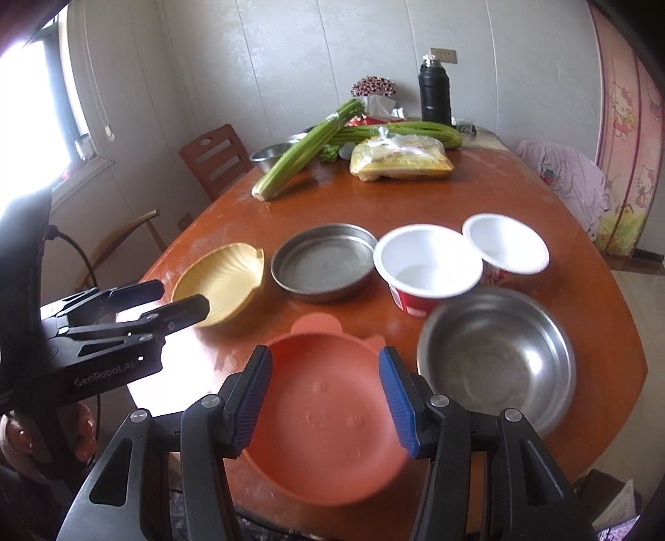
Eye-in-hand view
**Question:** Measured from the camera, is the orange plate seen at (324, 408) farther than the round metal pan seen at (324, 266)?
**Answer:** No.

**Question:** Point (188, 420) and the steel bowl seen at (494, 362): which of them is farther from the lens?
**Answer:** The steel bowl seen at (494, 362).

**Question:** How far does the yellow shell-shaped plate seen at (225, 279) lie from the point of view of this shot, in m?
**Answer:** 0.349 m.

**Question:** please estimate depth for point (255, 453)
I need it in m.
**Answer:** 0.160 m.

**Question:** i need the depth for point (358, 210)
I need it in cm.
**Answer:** 42.4 cm.

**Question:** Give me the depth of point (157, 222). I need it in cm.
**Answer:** 106.3 cm.

